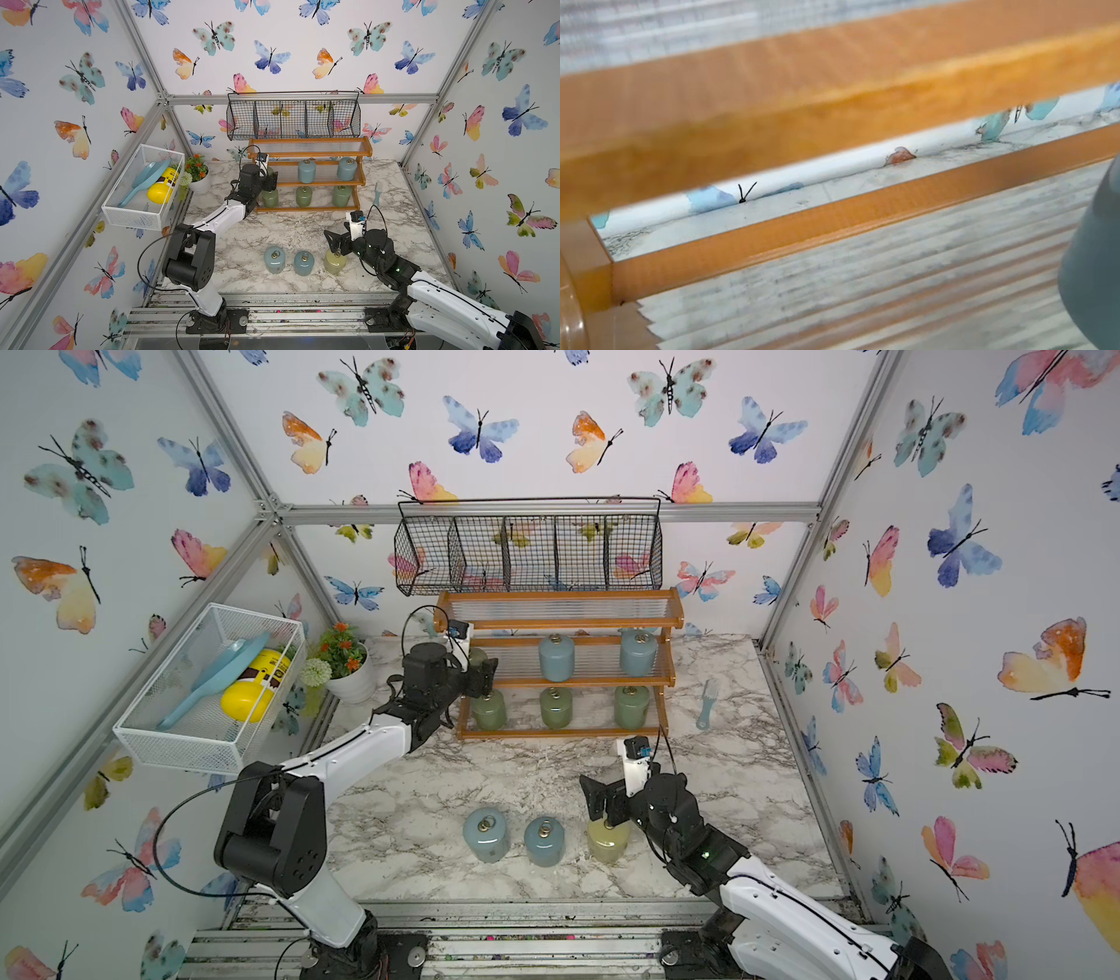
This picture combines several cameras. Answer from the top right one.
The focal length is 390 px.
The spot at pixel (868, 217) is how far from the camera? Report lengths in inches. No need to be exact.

9 in

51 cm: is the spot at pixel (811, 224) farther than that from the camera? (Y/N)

N

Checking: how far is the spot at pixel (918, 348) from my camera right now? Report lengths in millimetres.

325 mm

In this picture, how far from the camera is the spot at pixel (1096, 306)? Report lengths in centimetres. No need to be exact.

17 cm

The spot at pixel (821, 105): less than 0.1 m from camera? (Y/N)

Y

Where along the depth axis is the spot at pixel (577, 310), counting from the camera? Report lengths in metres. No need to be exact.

0.13 m

